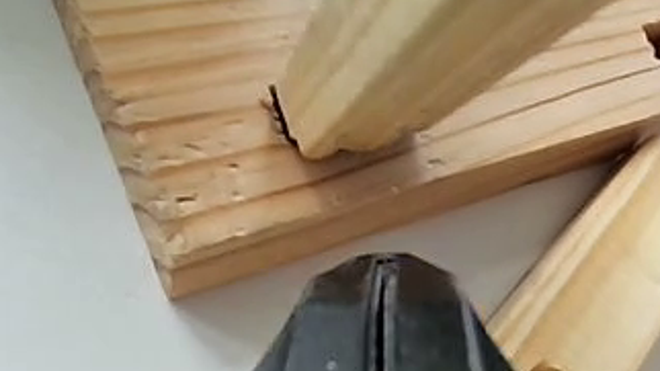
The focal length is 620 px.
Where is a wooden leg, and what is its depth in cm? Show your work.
Location: (576, 326)
Opposite edges: (553, 245), (658, 330)
Apparent size = √((658 - 553)² + (330 - 245)²) = 135 px
True size ≈ 3.2 cm
Distance from the camera = focal length · true size / apparent size = 620 · 3.2 / 135 = 14.7 cm
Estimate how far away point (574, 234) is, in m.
0.153
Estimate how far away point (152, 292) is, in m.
0.119
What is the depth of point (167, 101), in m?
0.114
